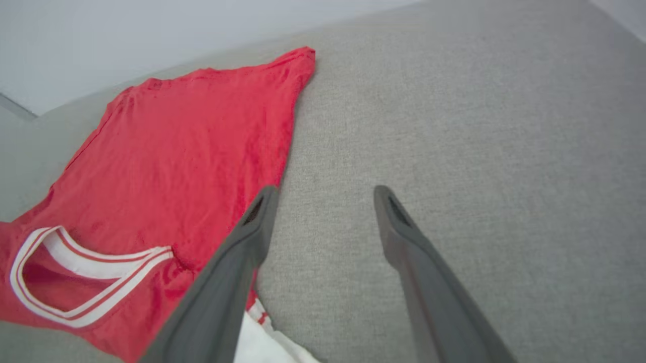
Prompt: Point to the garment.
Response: 166,167

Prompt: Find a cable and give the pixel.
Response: I don't see a cable.

